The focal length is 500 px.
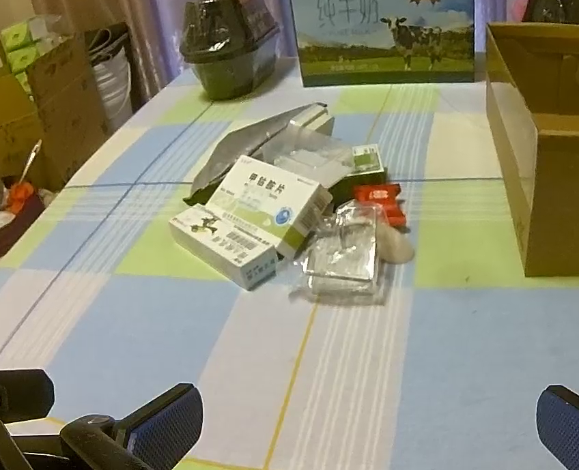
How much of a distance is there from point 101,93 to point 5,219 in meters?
0.654

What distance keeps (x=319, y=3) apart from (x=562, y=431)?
0.724 metres

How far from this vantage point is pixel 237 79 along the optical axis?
78.8 cm

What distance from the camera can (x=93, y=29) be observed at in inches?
69.64

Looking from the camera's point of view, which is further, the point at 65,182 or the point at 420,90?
the point at 65,182

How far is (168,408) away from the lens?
0.107 meters

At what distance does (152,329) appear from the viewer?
1.350 ft

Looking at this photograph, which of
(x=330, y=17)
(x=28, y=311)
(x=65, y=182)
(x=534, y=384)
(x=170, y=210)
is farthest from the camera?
(x=65, y=182)

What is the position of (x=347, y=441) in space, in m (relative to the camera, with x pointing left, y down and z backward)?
(-0.033, 0.127, -0.295)

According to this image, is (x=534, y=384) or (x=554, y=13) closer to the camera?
(x=534, y=384)

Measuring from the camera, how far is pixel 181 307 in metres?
0.428

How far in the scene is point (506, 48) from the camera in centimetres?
57.7

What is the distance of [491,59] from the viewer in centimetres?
53.5

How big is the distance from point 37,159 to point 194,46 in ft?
2.443

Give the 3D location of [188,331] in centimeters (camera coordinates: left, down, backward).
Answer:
(8.2, 7.6, -40.1)

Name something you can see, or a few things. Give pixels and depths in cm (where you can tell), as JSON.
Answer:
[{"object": "red packet", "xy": [382, 198], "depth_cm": 47.2}, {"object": "milk carton case", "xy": [382, 22], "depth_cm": 70.8}, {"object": "small green box", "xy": [367, 157], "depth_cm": 52.6}, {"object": "clear plastic pack", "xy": [343, 262]}, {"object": "grey foil pouch", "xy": [250, 144], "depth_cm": 55.5}]

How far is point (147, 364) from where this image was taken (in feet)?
1.242

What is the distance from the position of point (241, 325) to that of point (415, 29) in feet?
1.741
